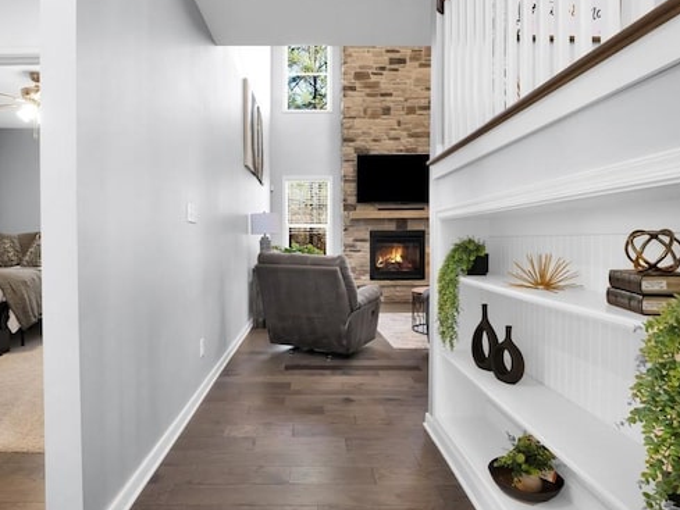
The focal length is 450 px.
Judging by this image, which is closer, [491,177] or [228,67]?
[491,177]

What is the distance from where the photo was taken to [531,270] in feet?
5.88

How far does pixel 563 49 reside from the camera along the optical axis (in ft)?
4.14

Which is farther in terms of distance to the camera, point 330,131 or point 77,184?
point 330,131

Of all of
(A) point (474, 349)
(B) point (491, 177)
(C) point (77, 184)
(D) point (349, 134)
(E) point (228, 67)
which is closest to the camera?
(C) point (77, 184)

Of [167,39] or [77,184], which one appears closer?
[77,184]

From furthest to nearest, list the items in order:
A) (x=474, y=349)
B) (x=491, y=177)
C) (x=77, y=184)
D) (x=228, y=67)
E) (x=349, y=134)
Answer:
(x=349, y=134) → (x=228, y=67) → (x=474, y=349) → (x=491, y=177) → (x=77, y=184)

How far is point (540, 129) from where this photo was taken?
1342mm

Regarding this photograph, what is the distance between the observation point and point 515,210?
1.60m

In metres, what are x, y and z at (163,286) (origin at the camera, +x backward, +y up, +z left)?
(-2.18, -0.16, 0.87)

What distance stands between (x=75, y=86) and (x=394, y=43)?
274 centimetres

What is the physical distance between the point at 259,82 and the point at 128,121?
4.68 meters

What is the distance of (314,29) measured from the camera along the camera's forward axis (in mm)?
3245

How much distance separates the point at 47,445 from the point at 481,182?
178 cm

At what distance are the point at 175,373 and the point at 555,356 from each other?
1.79 metres

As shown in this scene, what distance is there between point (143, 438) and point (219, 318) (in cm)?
161

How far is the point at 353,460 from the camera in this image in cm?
213

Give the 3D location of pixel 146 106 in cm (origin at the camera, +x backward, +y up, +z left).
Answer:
(-194, 66, 86)

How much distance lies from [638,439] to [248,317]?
4.18 metres

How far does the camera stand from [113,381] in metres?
1.63

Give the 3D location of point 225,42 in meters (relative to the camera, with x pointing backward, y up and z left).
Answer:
(-3.35, 1.61, 0.87)

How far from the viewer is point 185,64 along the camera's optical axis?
2.55 m

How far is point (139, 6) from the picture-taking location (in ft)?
6.12
